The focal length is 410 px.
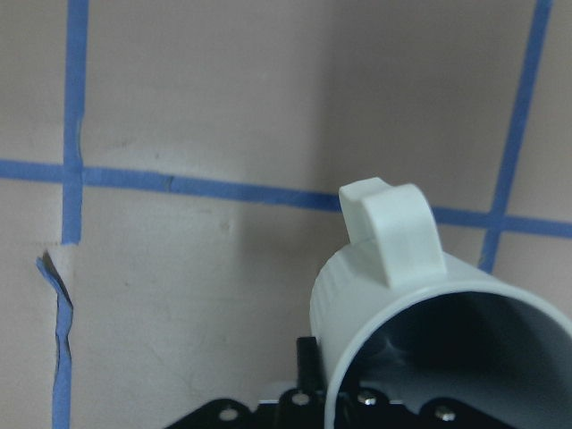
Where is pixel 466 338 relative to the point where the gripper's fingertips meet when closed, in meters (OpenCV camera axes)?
(0.069, -0.002, 0.029)

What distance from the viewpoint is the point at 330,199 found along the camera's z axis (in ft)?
0.77

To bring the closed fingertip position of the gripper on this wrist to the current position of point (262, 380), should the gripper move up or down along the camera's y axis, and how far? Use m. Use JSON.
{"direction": "down", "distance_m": 0.042}

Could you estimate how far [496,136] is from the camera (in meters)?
0.24

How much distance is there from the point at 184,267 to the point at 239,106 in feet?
0.31

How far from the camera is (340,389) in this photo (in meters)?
0.12

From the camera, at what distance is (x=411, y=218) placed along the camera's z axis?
5.04 inches

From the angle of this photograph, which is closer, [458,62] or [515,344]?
[515,344]

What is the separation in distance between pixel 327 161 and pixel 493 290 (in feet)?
0.39

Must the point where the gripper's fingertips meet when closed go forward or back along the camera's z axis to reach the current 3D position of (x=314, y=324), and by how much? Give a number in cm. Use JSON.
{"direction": "forward", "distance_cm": 2.0}

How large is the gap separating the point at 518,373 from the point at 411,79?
6.01 inches

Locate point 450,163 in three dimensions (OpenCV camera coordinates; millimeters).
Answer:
(93, -30, 237)

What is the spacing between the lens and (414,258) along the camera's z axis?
0.426ft

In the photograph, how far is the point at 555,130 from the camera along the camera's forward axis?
239mm

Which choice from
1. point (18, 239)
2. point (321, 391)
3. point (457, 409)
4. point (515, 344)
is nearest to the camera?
point (457, 409)

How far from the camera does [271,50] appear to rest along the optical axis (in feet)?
0.71

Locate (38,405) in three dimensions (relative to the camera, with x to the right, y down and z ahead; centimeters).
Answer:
(-14.5, 11.0, 24.0)

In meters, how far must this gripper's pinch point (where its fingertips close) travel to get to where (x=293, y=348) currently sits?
0.09

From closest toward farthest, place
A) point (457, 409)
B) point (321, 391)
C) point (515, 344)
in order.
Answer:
1. point (457, 409)
2. point (321, 391)
3. point (515, 344)

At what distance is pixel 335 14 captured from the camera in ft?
0.71

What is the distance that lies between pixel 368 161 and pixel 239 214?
78 mm

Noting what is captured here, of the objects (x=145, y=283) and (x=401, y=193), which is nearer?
(x=401, y=193)

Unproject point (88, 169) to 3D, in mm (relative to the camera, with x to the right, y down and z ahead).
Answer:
(-105, -25, 219)

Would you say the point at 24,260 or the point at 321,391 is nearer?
the point at 321,391

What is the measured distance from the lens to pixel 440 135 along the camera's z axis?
0.766ft

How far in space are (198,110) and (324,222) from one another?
0.09 meters

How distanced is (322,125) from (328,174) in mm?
27
